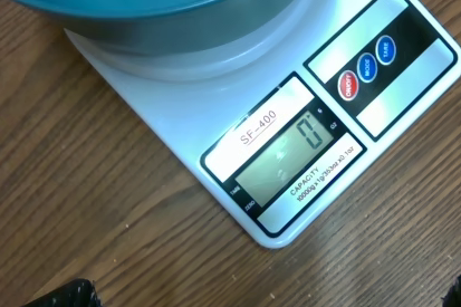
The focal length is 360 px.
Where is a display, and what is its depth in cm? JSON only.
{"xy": [303, 140], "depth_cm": 18.4}
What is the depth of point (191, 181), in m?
0.200
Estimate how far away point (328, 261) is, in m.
0.194
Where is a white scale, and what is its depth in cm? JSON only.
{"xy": [278, 109], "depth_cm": 18.4}
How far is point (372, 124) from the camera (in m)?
0.188
